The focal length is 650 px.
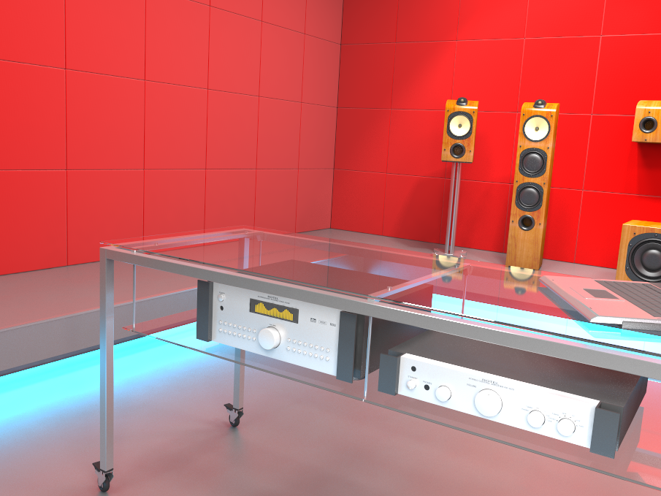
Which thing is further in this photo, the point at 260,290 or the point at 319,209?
the point at 319,209

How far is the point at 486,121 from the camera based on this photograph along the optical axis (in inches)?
182

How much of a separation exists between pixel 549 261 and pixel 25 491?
357 centimetres

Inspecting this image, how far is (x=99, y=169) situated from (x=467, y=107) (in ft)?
7.45

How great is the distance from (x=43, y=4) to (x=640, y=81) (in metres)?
3.46

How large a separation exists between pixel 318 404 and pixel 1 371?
48.9 inches

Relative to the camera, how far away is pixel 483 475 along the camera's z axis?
6.44 ft

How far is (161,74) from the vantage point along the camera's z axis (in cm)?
376

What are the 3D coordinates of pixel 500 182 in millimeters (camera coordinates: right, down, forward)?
(1222, -467, 4631)

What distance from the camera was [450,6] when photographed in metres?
4.70

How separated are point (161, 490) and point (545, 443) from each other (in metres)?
1.12

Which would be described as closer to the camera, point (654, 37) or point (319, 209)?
point (654, 37)

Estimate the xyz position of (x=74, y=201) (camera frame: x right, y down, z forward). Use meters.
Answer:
(-1.33, -0.24, 3.39)

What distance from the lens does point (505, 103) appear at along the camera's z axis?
455 centimetres

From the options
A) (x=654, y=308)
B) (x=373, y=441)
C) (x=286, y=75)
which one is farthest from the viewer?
(x=286, y=75)

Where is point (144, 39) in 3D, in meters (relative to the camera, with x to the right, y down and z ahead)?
(-1.04, -1.16, 3.62)

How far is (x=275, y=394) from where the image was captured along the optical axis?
2.50m

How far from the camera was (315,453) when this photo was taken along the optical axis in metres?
2.04

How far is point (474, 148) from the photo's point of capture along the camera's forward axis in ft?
14.4

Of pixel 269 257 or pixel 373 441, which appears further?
pixel 373 441

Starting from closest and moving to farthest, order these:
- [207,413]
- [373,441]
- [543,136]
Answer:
[373,441] < [207,413] < [543,136]

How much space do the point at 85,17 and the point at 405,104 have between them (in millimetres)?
2471

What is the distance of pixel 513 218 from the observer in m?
4.03
